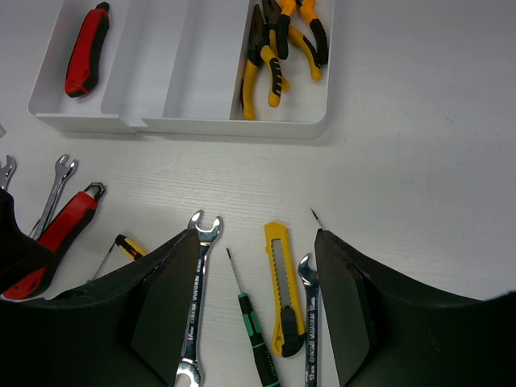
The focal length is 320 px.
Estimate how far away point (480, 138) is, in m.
0.317
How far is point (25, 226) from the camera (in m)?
0.391
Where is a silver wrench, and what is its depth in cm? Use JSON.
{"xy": [189, 367], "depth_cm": 30.8}
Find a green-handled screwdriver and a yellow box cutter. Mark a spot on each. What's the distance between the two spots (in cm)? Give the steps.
Green-handled screwdriver: at (264, 362), depth: about 28.9 cm
Yellow box cutter: at (289, 330), depth: about 29.4 cm
Difference across the image: about 3.6 cm
Depth difference = 29.4 - 28.9 = 0.5 cm
Straight-line distance = sqrt(difference across the image^2 + depth difference^2) = sqrt(3.6^2 + 0.5^2) = 3.6 cm
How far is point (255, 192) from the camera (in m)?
0.347
